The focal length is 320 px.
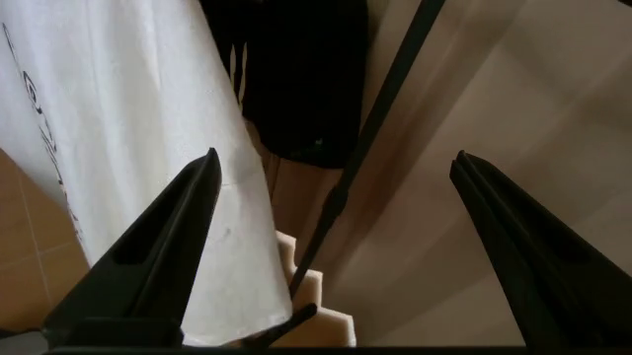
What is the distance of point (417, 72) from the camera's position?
1.787ft

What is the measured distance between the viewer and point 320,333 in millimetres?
1091

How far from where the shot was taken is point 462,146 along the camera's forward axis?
54.5 centimetres

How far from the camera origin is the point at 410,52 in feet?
1.007

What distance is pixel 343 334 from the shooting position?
110.8 cm

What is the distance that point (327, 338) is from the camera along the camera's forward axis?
1084 mm

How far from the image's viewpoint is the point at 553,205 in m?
0.474
